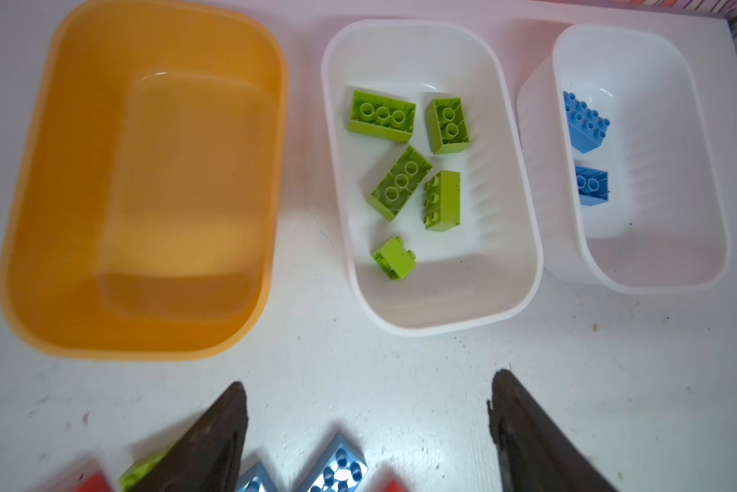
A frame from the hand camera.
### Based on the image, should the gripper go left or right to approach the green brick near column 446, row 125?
Right

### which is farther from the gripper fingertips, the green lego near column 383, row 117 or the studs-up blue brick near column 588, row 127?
The studs-up blue brick

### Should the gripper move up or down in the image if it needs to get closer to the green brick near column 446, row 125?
Up

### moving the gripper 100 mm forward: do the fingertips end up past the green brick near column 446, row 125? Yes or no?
No

